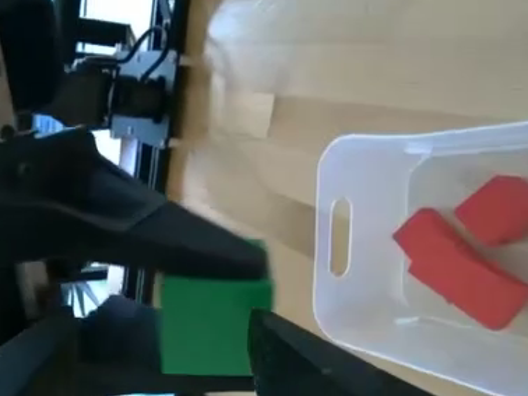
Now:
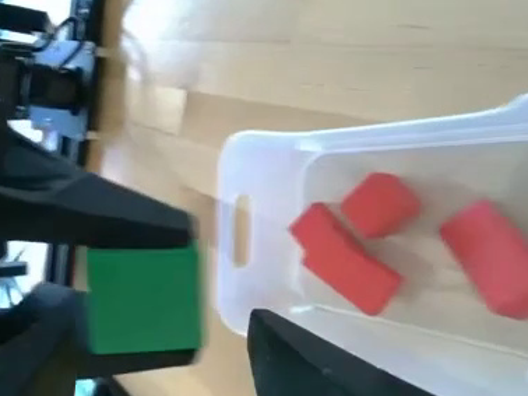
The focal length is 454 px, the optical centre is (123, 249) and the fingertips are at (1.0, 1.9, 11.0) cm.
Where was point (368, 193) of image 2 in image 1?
[488, 198]
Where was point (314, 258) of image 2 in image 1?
[423, 266]
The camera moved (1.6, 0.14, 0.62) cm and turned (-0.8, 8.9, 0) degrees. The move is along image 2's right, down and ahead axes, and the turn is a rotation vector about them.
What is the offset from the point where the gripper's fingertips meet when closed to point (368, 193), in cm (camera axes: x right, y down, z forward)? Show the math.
In image 1: (488, 198)
Lens distortion: small, but the shift is too small to rely on once the turn is undone
Depth by eye ~ 28.4 cm
Right of the camera = (x - centre x) * depth / focal length = (368 - 123) * 28.4 / 454 = 15.3 cm
Down from the camera = (y - centre y) * depth / focal length = (193 - 249) * 28.4 / 454 = -3.5 cm
From the fingertips = (right, down, depth) - fingertips = (15.3, -3.5, 28.4) - (1.0, 1.9, 11.0) = (14.3, -5.4, 17.4) cm
Is that point where the fingertips would close? no
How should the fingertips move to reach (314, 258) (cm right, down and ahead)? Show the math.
In image 1: (423, 266)
Lens distortion: small, but the shift is too small to rely on once the turn is undone
Depth by eye ~ 32.1 cm
Right of the camera = (x - centre x) * depth / focal length = (314 - 123) * 32.1 / 454 = 13.5 cm
Down from the camera = (y - centre y) * depth / focal length = (258 - 249) * 32.1 / 454 = 0.6 cm
From the fingertips = (right, down, depth) - fingertips = (13.5, 0.6, 32.1) - (1.0, 1.9, 11.0) = (12.5, -1.3, 21.1) cm
Is that point where the fingertips would close? no
